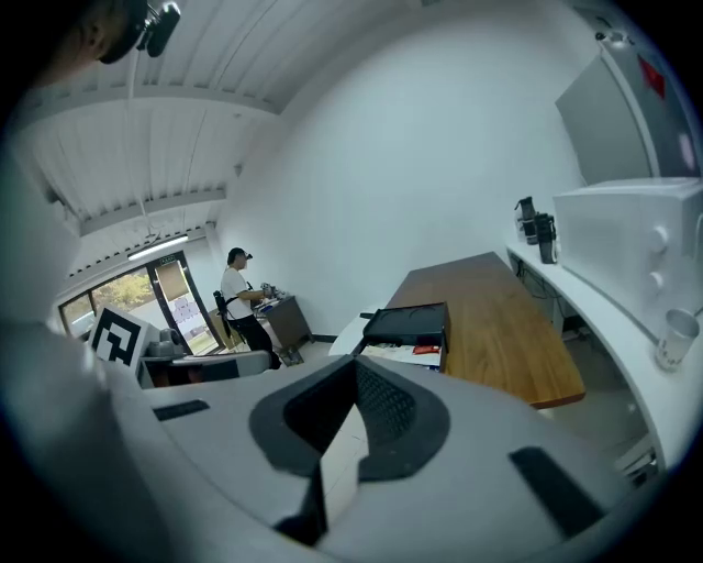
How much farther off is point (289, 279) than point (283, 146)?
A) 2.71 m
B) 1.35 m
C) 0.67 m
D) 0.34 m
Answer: C) 0.67 m
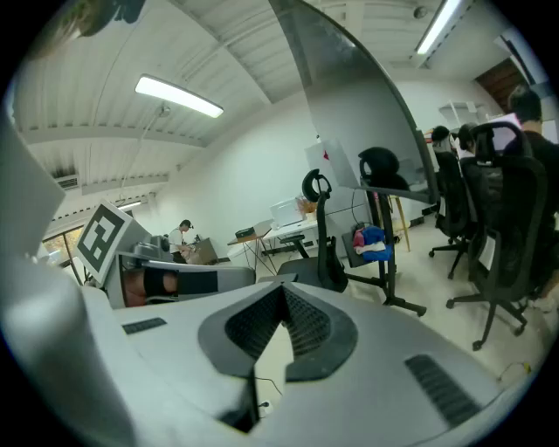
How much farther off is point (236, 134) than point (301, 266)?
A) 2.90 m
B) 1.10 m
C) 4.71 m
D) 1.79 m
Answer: B) 1.10 m
